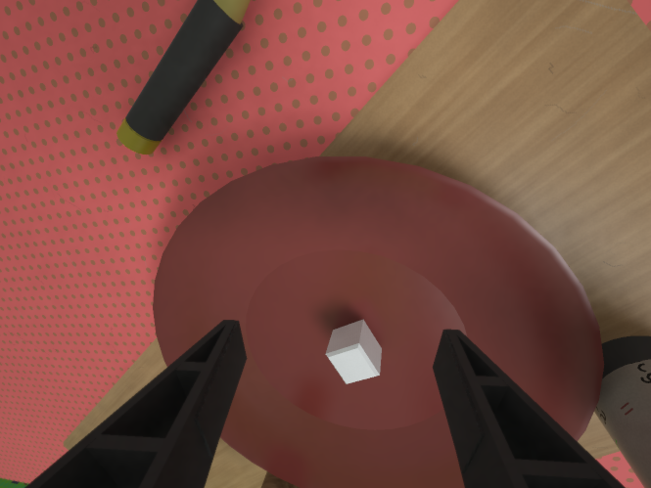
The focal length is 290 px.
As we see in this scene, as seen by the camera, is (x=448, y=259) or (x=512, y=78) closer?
(x=512, y=78)

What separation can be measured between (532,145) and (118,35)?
0.198 metres

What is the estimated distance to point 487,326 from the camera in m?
0.149

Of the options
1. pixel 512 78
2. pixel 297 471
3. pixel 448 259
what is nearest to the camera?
pixel 512 78

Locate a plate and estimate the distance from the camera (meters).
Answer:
(387, 275), 0.155 meters

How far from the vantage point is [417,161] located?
0.435 ft

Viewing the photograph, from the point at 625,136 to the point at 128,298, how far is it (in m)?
0.291

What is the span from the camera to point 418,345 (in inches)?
6.61

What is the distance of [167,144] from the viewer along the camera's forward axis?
0.523ft

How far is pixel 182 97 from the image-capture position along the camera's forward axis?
5.29 inches

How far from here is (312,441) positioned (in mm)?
214

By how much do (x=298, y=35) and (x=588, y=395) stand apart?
0.208 m

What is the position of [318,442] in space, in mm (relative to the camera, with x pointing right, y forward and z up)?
(-5, 214, -142)

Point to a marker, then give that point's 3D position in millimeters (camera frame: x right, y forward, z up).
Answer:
[188,61], at (-58, 123, 78)

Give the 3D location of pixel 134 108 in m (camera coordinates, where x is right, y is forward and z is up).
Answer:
(-0.089, 0.137, 0.064)

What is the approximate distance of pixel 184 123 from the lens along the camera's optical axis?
6.00 inches

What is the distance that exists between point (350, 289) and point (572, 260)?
10.6cm

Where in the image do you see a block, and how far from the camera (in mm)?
[354,352], 152 mm

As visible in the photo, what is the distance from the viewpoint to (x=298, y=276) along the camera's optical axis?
168 mm
